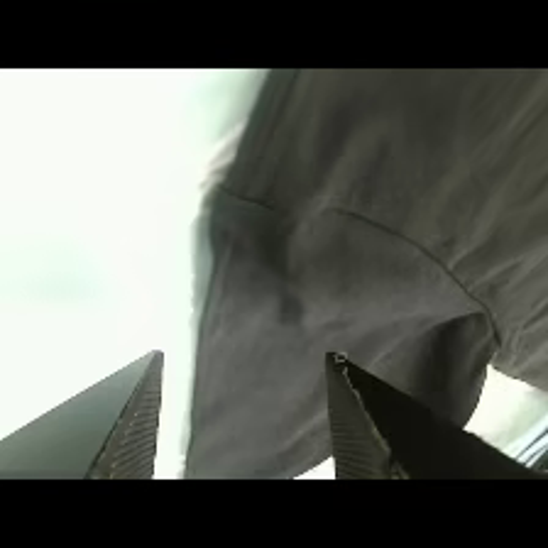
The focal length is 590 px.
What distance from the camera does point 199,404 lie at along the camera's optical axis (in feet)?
0.788

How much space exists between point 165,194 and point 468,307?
22.3 centimetres

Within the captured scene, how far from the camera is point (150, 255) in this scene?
0.171 metres

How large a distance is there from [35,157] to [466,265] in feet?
0.733

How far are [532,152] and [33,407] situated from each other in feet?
0.737

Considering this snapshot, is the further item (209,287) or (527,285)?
(527,285)

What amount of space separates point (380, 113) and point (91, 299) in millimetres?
106

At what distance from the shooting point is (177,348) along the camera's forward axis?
0.207m

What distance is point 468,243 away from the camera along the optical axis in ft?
0.913

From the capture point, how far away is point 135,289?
0.177 meters

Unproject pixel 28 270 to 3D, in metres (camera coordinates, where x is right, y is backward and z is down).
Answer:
(-0.059, -0.153, -0.003)

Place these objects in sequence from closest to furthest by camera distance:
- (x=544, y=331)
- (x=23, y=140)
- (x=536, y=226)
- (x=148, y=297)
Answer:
(x=23, y=140)
(x=148, y=297)
(x=536, y=226)
(x=544, y=331)

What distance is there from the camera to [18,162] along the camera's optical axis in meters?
0.132

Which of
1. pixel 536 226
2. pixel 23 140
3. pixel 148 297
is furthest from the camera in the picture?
pixel 536 226

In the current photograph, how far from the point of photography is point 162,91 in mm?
139

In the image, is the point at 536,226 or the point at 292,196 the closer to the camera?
the point at 292,196

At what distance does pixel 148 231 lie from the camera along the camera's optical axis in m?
0.165

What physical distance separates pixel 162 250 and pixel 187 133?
3.8 centimetres

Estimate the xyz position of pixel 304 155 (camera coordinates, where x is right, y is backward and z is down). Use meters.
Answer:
(0.015, -0.179, -0.039)

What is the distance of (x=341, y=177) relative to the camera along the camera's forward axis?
0.648ft

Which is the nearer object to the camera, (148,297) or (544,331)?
(148,297)

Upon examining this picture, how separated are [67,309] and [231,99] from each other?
7.5cm

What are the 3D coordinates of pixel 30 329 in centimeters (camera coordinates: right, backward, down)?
(-6.4, -16.6, 1.3)
